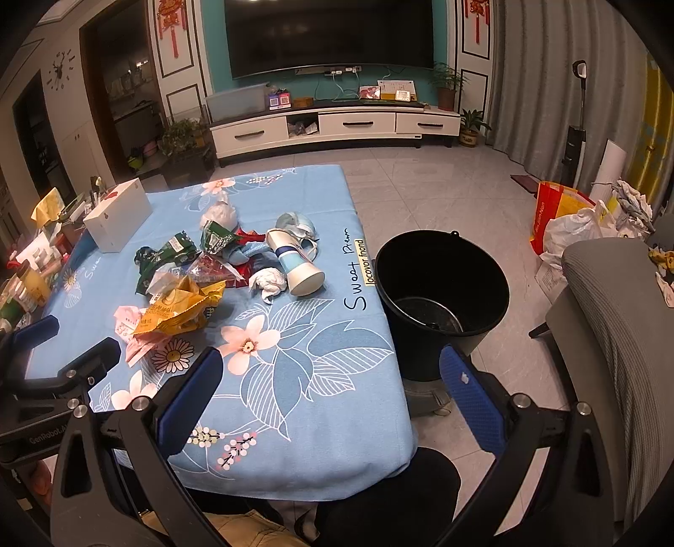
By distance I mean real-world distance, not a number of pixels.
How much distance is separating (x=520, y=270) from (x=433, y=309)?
73.0 cm

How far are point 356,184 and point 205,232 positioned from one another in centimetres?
124.6

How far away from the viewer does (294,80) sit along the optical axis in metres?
1.689

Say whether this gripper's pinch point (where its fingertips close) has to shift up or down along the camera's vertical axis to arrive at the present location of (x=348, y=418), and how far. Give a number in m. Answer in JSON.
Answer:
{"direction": "down", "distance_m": 0.122}

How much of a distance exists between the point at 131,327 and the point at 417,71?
99.19 inches

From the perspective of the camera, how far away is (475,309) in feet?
1.470

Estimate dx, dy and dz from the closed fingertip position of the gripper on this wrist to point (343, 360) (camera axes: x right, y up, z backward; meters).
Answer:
(0.010, -0.069, -0.174)

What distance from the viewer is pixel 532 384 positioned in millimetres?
599

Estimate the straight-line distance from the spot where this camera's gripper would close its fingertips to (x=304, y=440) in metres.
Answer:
0.181

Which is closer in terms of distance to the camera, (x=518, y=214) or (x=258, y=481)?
(x=258, y=481)

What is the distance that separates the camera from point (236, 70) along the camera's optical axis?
1504mm

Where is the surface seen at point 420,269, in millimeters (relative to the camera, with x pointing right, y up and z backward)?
(172, 8, -495)

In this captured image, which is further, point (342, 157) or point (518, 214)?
point (342, 157)

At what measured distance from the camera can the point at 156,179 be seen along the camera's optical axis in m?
2.029

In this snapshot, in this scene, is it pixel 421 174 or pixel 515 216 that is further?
pixel 421 174

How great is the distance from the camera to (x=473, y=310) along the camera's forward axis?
457 millimetres

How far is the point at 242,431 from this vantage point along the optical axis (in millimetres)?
243

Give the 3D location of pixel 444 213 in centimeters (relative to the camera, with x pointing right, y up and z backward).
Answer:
(58.4, 31.9, -125.4)

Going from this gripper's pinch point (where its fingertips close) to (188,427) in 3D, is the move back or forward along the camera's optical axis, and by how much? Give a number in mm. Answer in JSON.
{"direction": "back", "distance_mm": 60}

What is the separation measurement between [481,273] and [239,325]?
416 mm

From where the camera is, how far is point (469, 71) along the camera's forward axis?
1.616 m

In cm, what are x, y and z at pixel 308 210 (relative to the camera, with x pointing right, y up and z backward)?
(-5.3, 13.3, -53.4)

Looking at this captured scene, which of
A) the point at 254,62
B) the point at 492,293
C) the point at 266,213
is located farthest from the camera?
the point at 254,62

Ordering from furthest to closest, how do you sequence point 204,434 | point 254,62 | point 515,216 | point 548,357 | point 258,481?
point 254,62
point 515,216
point 548,357
point 204,434
point 258,481

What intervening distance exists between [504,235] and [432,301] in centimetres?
88.8

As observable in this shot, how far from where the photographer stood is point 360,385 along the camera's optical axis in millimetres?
279

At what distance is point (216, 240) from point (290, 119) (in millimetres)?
1801
